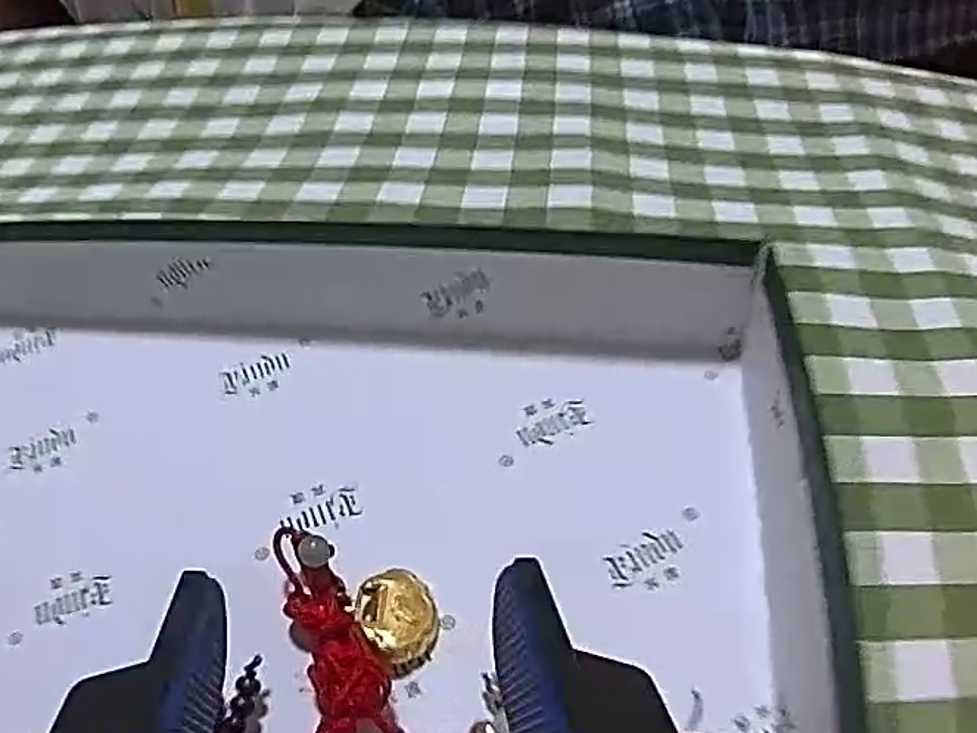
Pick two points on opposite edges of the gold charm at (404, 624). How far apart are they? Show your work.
True span ≈ 2.0 cm
Edge pixels: (372, 577), (428, 657)
Span in the image = √((428 − 372)² + (657 − 577)²) = 98 px
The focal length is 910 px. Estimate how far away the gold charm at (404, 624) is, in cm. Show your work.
Depth = focal length × true span / span in the image = 910 × 2.0 / 98 = 18.6 cm
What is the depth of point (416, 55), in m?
0.393
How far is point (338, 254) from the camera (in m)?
0.224
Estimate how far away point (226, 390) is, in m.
0.230
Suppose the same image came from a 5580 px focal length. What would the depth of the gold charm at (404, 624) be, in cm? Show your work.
Depth = focal length × true span / span in the image = 5580 × 2.0 / 98 = 113.9 cm
